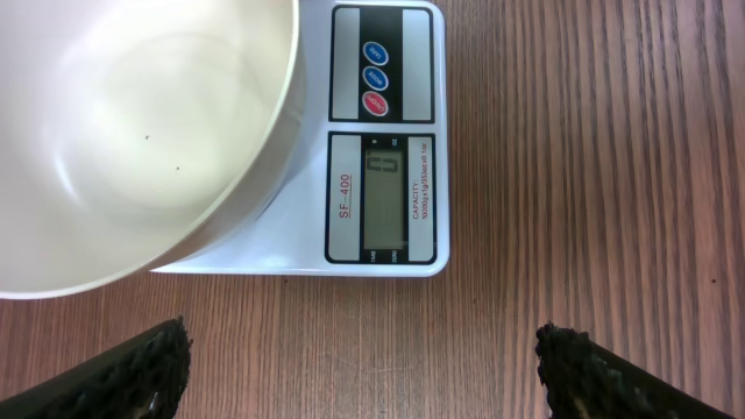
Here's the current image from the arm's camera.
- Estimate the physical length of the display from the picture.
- approximately 52mm
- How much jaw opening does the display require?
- approximately 20mm
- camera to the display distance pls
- approximately 196mm
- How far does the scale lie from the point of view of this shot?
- approximately 191mm
